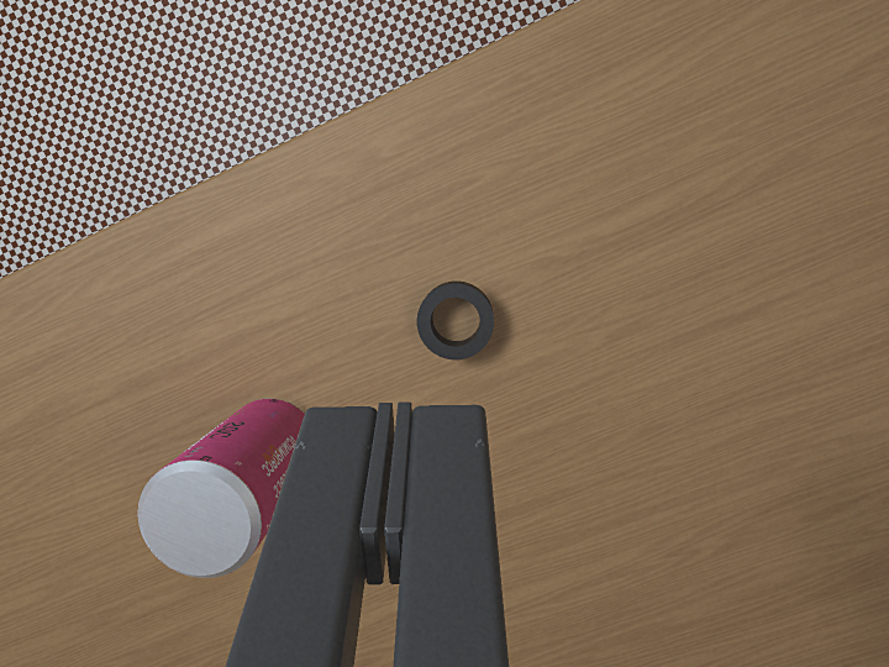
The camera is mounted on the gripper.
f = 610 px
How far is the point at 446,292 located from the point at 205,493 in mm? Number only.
181
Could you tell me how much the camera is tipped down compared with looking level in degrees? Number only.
79
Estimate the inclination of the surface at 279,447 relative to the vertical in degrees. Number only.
0
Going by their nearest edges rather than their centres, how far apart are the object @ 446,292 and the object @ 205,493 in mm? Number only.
100
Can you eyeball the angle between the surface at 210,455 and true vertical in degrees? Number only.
0
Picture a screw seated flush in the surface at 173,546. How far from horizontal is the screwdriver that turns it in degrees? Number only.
90
